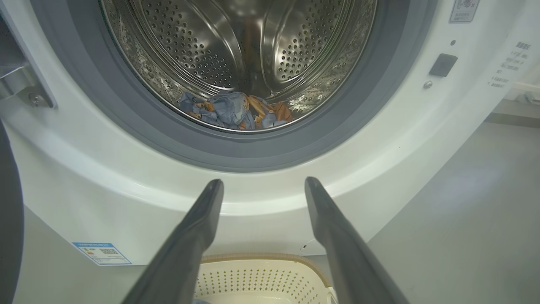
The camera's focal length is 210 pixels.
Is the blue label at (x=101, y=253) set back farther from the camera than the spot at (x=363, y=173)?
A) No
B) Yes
B
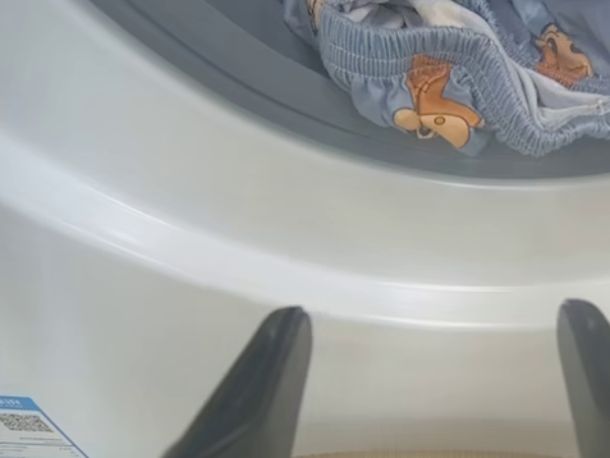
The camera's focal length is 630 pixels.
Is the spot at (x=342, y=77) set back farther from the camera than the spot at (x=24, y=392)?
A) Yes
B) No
B
